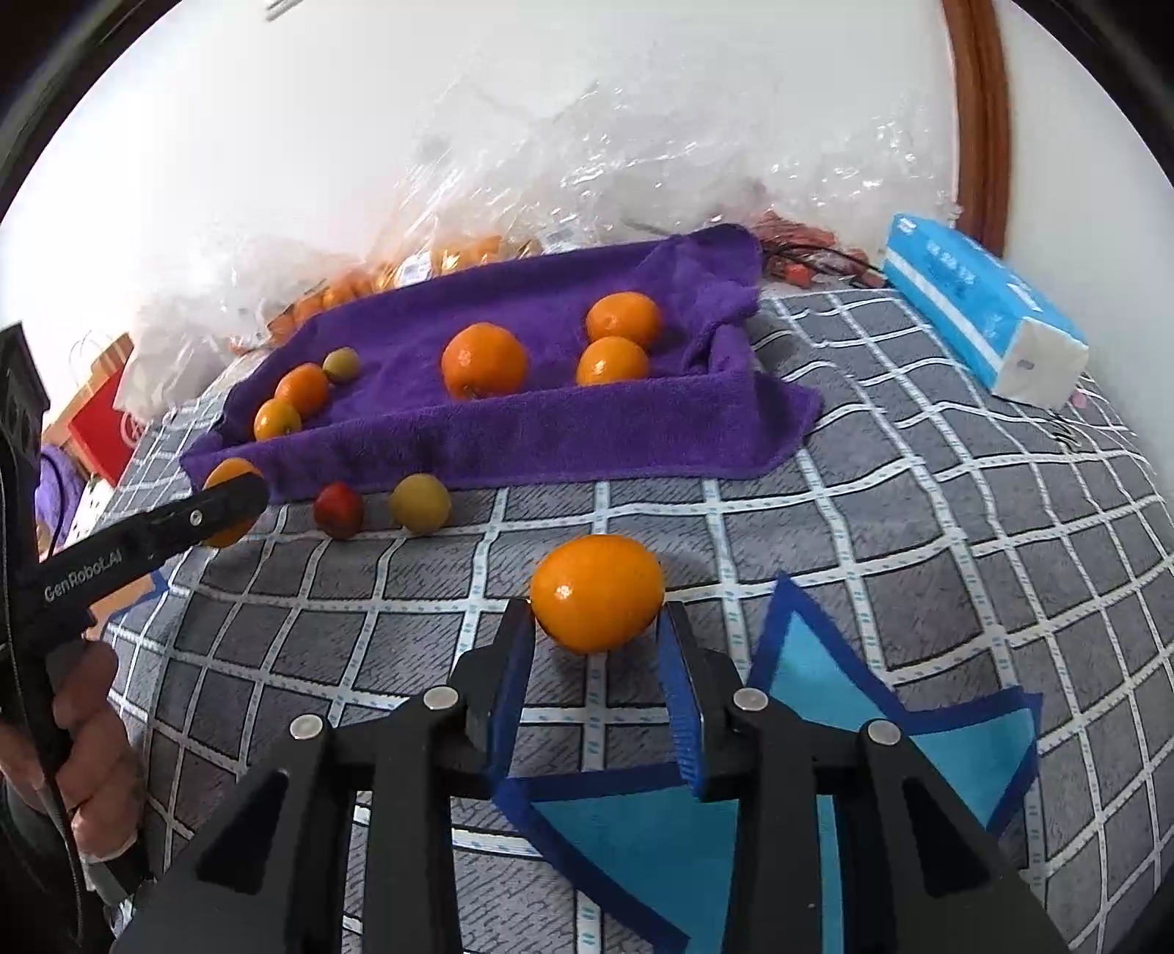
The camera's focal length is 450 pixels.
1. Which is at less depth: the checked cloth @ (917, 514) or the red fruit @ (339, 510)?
The nearer one is the checked cloth.
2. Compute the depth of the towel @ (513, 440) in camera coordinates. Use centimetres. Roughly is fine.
That's 18 centimetres.
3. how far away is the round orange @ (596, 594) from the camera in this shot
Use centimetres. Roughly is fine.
Its depth is about 11 centimetres.
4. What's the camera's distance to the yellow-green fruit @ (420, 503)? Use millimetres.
About 168 millimetres.
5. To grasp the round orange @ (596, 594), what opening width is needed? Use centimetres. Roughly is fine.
Probably around 4 centimetres.
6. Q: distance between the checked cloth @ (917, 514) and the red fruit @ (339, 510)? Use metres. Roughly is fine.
About 0.23 metres, straight-line.
